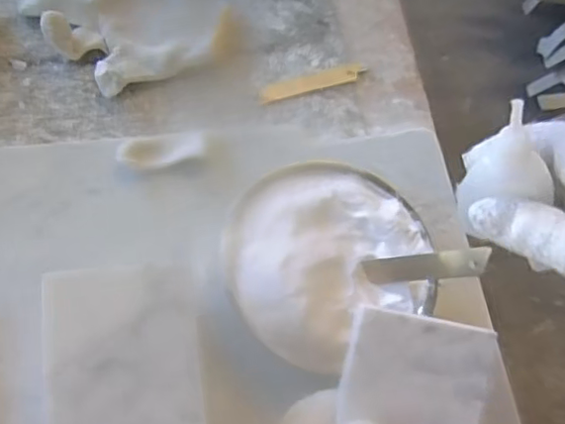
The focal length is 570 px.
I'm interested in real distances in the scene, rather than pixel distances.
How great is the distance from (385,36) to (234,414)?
0.373 metres

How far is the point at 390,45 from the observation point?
558 millimetres

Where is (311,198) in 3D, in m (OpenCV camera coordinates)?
(0.019, -0.010, 0.419)

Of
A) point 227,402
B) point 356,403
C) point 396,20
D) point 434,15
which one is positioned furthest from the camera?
point 434,15

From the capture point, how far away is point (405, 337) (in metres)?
0.319

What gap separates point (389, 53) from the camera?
1.818 feet

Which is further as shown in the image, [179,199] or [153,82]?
[153,82]

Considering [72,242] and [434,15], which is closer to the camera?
[72,242]

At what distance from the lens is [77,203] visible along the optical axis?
421 millimetres

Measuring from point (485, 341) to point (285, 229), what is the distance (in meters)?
0.142

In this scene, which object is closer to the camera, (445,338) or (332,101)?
(445,338)

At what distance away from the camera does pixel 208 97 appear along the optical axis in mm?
484

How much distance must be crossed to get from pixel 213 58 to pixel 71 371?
314 millimetres

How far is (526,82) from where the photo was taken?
1.602m

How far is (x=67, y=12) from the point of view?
0.480m

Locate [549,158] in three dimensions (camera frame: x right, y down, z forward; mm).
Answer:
(134, -28, 315)

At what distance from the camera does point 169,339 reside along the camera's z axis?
0.278 metres

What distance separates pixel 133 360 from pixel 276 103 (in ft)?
0.933

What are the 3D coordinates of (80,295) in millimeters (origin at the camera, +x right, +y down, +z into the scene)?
(-103, 43, 281)

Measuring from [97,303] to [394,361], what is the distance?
0.159 metres

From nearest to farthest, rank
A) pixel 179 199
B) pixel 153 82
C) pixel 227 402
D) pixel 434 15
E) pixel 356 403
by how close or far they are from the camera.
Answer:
pixel 356 403 → pixel 227 402 → pixel 179 199 → pixel 153 82 → pixel 434 15

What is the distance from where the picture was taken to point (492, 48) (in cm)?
169.9

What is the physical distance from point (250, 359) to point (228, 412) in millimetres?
40
